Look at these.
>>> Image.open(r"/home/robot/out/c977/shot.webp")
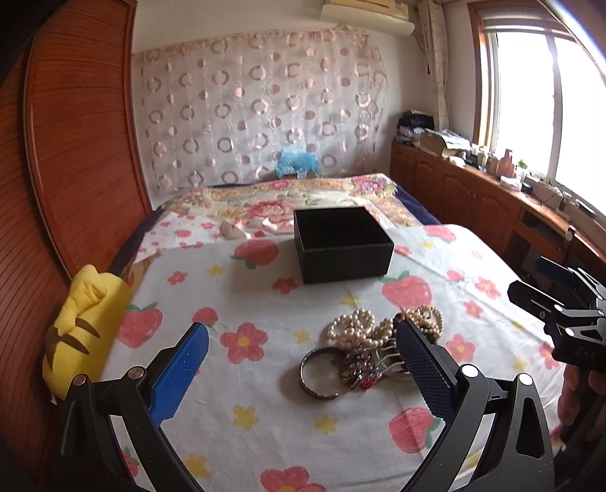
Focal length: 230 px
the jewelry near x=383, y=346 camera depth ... 22 cm
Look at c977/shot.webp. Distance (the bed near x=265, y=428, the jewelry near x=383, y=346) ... 14 cm
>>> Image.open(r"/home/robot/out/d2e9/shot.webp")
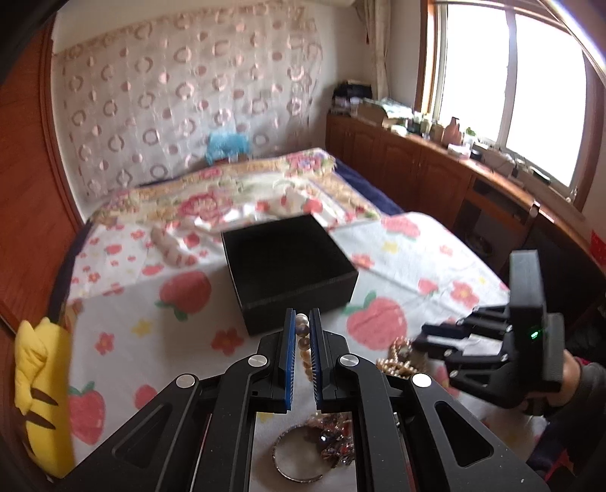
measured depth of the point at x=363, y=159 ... 177 cm
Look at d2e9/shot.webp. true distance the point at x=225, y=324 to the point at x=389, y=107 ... 180 cm
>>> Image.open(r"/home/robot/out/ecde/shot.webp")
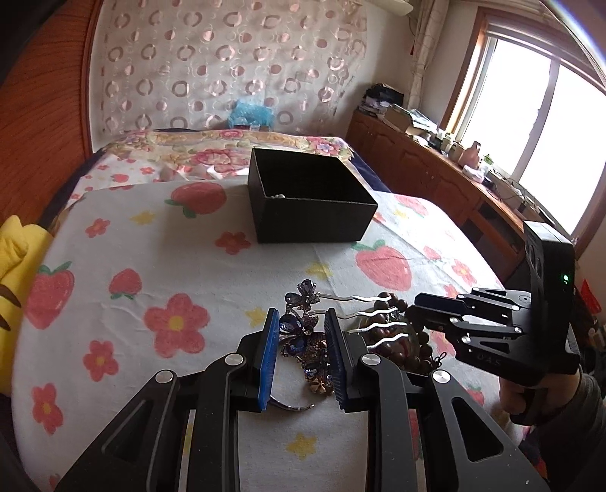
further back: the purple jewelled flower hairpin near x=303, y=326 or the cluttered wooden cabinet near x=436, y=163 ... the cluttered wooden cabinet
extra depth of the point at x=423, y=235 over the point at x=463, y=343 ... 21 cm
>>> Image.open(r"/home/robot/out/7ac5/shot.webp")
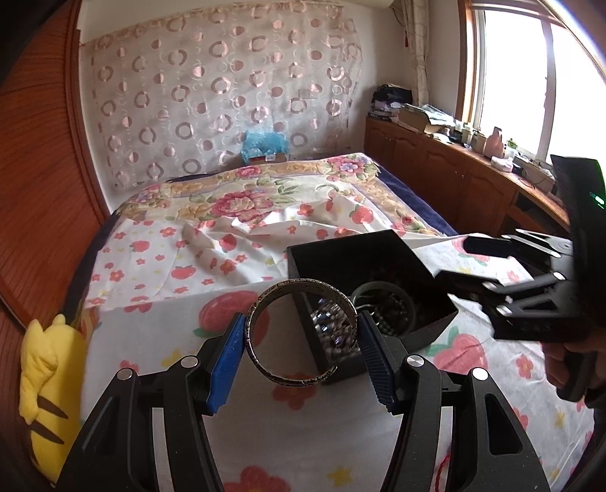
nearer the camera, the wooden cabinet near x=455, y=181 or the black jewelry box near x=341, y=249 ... the black jewelry box
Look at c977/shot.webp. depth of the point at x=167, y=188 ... 192 cm
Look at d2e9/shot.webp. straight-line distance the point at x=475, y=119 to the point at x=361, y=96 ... 102 cm
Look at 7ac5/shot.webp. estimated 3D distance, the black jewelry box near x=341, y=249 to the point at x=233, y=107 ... 182 cm
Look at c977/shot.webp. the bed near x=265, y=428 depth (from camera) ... 17 cm
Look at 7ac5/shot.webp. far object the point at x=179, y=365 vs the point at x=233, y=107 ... the point at x=233, y=107
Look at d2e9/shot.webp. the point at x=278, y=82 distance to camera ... 157 cm
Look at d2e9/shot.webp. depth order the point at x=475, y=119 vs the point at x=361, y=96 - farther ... the point at x=361, y=96
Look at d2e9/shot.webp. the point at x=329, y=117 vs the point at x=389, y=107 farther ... the point at x=329, y=117
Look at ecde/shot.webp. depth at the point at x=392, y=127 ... 157 cm
